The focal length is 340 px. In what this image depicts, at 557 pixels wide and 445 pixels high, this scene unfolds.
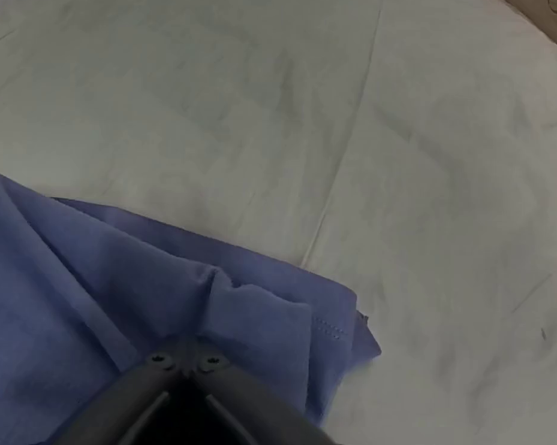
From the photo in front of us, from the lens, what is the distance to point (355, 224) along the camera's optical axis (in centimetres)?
17.0

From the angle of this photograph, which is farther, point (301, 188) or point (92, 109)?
point (92, 109)

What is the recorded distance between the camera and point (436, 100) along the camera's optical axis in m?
0.247

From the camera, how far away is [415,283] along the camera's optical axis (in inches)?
6.04

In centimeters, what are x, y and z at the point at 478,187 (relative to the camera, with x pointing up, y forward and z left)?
(1.9, 19.4, -12.6)

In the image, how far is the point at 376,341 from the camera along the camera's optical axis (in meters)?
0.135

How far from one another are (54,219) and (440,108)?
268mm

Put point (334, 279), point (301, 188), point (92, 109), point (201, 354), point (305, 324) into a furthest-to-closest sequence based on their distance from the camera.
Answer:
1. point (92, 109)
2. point (301, 188)
3. point (334, 279)
4. point (305, 324)
5. point (201, 354)

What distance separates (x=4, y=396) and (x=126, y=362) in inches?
2.08

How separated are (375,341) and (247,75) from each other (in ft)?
0.680

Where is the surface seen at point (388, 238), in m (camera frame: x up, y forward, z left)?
(-0.008, 0.167, -0.055)

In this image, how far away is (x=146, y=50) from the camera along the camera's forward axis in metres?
0.273

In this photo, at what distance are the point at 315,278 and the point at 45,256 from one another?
0.113 m

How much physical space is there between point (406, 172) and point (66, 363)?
7.75 inches

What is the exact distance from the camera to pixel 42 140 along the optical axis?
192 millimetres

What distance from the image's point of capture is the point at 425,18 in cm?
37.6

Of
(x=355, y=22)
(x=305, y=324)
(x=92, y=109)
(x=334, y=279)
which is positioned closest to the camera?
(x=305, y=324)

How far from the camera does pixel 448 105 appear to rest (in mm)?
245

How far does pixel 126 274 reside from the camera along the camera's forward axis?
0.126 metres

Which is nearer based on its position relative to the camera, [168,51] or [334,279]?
[334,279]

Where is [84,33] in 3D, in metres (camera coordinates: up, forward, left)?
(0.221, 0.306, 0.213)

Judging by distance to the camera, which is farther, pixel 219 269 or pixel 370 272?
pixel 370 272

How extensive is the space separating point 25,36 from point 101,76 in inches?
9.18
